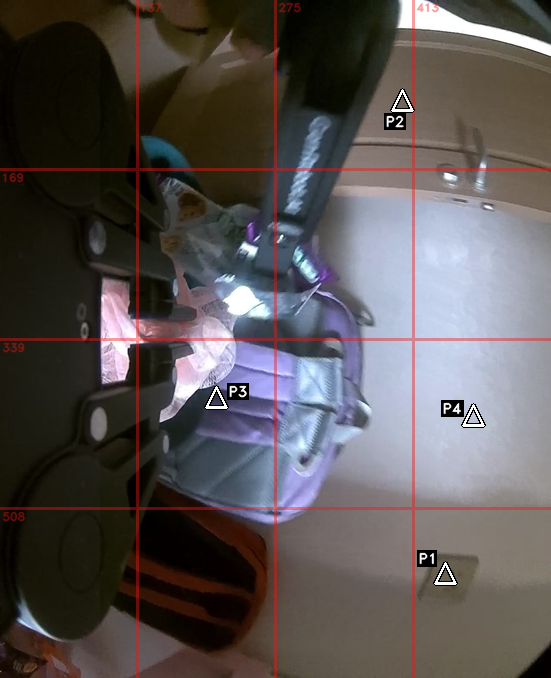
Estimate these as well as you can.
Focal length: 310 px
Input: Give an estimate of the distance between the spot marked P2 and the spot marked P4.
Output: approximately 73.4 cm
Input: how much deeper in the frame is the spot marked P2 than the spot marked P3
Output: approximately 21.8 cm
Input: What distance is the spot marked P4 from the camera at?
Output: approximately 43.1 cm
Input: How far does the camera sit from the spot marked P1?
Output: approximately 33.0 cm
